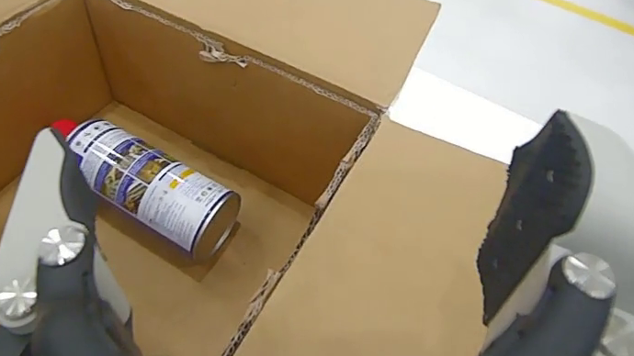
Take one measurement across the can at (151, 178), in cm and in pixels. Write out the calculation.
True size ≈ 5.8 cm
Edge pixels: (129, 216), (165, 155)
Size in pixels = √((165 − 129)² + (216 − 155)²) = 71 px
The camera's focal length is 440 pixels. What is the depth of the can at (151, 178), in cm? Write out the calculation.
Depth = focal length × true size ÷ size in pixels = 440 × 5.8 ÷ 71 = 35.9 cm
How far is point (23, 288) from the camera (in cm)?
8.1
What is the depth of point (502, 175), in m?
0.28
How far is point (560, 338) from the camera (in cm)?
6.4
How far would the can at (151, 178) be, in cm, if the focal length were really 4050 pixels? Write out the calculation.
Depth = focal length × true size ÷ size in pixels = 4050 × 5.8 ÷ 71 = 330.8 cm
